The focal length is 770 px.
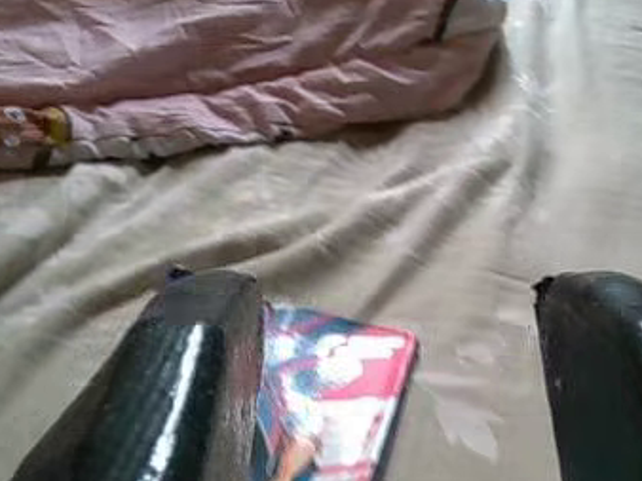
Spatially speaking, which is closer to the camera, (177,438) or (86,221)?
(177,438)

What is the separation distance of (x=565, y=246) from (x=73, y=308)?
0.31 meters

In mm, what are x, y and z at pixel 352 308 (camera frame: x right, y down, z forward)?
(19, 40, 438)

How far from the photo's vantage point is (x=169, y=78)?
0.59m

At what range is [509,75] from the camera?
679 mm

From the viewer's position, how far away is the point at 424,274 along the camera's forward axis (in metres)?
0.47

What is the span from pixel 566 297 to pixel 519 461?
291mm

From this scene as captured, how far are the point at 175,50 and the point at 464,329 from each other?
1.048 feet

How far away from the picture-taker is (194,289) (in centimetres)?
8.3

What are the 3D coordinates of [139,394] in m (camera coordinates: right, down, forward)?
(-0.015, 0.013, 0.064)

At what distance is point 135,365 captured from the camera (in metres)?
0.07

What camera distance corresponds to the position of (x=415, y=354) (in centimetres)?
40.7

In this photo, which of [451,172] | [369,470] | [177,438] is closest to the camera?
[177,438]

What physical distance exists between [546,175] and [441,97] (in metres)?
0.12

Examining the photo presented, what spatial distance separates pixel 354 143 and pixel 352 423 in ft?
0.92

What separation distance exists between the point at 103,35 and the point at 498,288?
0.35 m

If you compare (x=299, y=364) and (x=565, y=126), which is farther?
(x=565, y=126)

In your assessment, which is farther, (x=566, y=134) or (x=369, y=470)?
(x=566, y=134)

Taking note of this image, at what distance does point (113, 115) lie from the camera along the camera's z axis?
0.56 metres

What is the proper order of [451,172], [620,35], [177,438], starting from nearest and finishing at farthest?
1. [177,438]
2. [451,172]
3. [620,35]

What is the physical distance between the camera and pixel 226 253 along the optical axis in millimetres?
473

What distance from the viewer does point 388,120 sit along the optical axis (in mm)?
613

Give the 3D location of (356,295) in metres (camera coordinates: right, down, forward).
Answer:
(0.021, 0.033, 0.447)
